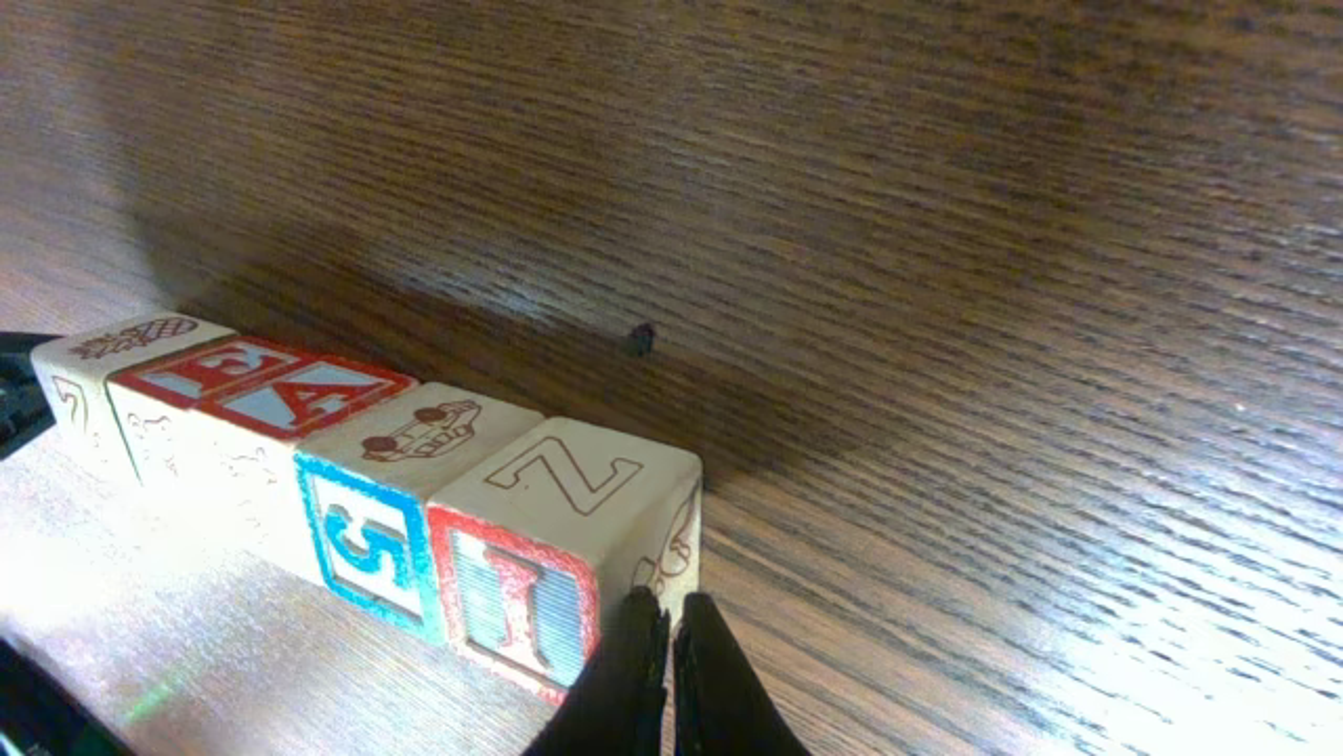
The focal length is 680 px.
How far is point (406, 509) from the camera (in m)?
0.098
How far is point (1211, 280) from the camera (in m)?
0.069
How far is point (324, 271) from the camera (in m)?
0.138
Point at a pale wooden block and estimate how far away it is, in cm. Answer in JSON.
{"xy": [389, 454], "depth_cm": 10.6}
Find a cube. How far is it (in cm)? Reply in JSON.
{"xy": [76, 360], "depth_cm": 14.0}
